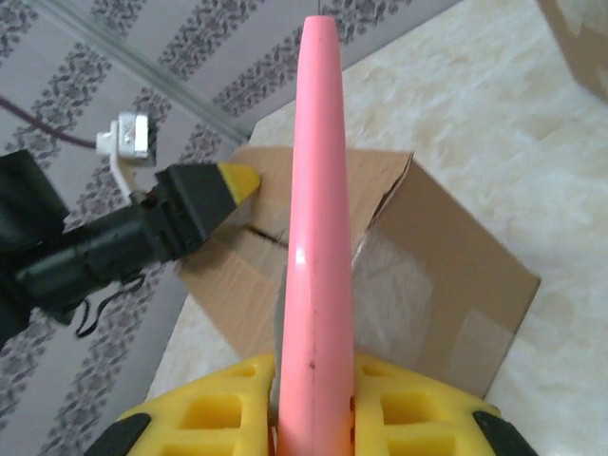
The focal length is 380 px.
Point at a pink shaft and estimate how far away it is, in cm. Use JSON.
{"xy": [317, 377], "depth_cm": 6.3}
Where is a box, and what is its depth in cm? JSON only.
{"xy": [444, 296], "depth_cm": 20.5}
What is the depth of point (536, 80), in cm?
34.3
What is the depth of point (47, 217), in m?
0.281
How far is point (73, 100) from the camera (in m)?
0.704
